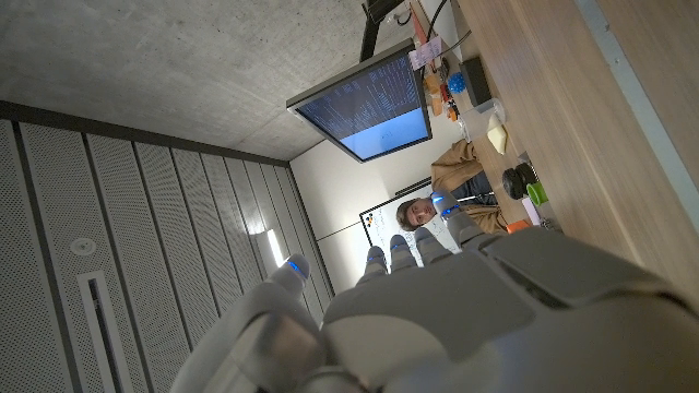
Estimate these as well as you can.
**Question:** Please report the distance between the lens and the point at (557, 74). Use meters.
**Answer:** 0.273 meters

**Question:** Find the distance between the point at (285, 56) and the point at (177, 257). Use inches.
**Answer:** 46.5 inches

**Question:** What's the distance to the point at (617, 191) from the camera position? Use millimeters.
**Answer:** 251 millimeters

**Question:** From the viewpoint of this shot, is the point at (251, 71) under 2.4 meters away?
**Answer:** Yes

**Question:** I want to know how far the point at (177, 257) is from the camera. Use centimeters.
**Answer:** 132.3 centimeters

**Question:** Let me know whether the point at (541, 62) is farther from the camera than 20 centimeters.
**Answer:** Yes

